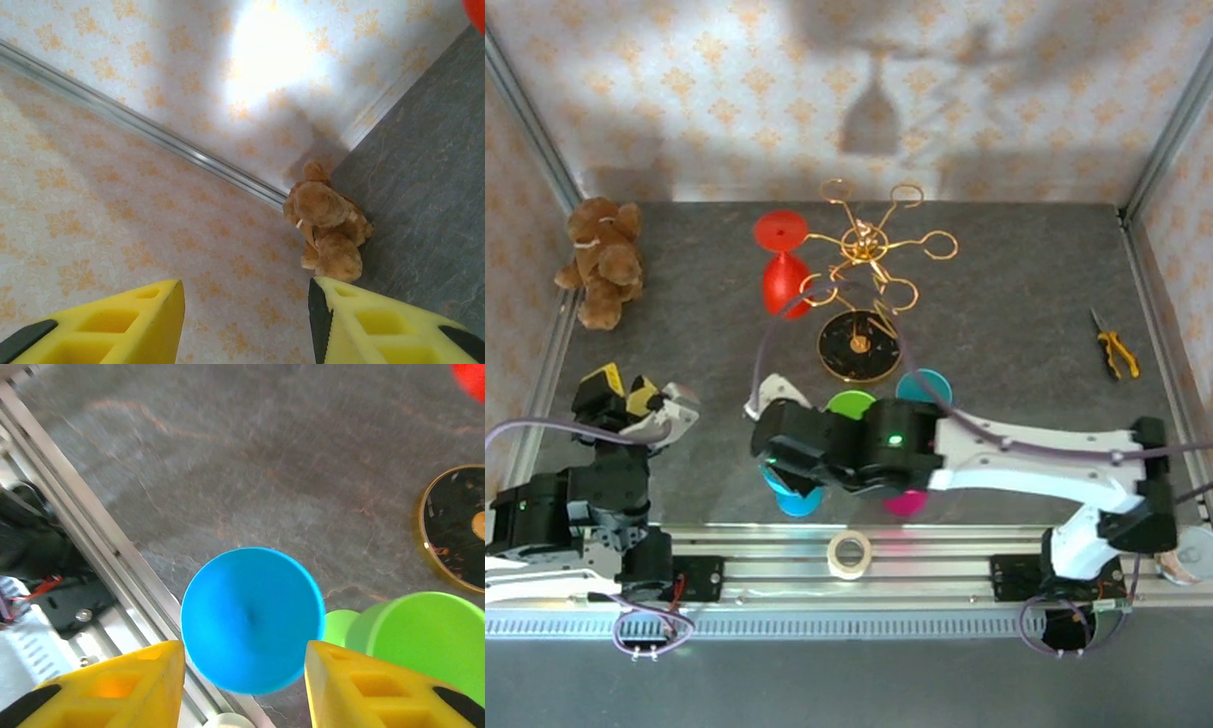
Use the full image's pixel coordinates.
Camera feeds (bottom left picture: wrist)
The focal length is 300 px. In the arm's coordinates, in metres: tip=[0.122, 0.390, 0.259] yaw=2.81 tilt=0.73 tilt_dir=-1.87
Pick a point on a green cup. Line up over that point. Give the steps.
Green cup: at (424, 637)
Spot straight below the gripper: (252, 635)
Error right in the picture ≈ 0.126 m
Error up in the picture ≈ 0.001 m
Picture right, in the arm's axes = (cos(yaw), sin(yaw)) = (cos(2.81), sin(2.81)) = (-0.946, 0.326)
Picture up, in the arm's axes = (-sin(yaw), cos(yaw)) = (-0.326, -0.946)
Move = error right · picture right + error up · picture up = 0.126 · (-0.946, 0.326) + 0.001 · (-0.326, -0.946) = (-0.120, 0.040) m
Target = tip + move = (0.122, 0.390) + (-0.120, 0.040) = (0.002, 0.430) m
Length of the move = √((-0.120)² + 0.040²) = 0.126 m
Lined up already (within 0.02 m)? 0.126 ≥ 0.02, so no
